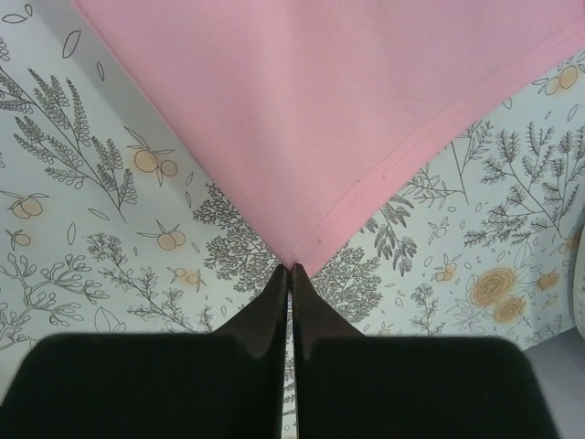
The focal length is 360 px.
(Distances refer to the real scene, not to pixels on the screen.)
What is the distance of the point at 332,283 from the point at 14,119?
193mm

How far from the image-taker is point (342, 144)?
7.05 inches

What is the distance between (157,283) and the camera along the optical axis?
21.3 cm

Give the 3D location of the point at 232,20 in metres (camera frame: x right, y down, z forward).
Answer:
(-0.024, -0.081, 0.142)

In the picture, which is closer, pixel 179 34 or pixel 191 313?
pixel 179 34

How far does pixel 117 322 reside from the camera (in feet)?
0.724

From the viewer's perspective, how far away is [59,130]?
0.159 m

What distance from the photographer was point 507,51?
0.606 ft

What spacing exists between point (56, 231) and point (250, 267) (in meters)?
0.106

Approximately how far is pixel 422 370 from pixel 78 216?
0.633ft

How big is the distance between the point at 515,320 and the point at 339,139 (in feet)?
0.842

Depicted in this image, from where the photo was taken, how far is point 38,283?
0.195m

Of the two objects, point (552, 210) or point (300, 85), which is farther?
point (552, 210)

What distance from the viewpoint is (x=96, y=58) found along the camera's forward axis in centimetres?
14.9

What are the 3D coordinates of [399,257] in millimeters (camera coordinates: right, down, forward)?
(73, 23, 246)

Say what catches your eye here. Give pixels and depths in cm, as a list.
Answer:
- pink fabric (338, 109): 17.1 cm

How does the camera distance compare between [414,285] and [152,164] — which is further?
[414,285]

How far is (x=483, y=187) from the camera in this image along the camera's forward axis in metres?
0.231
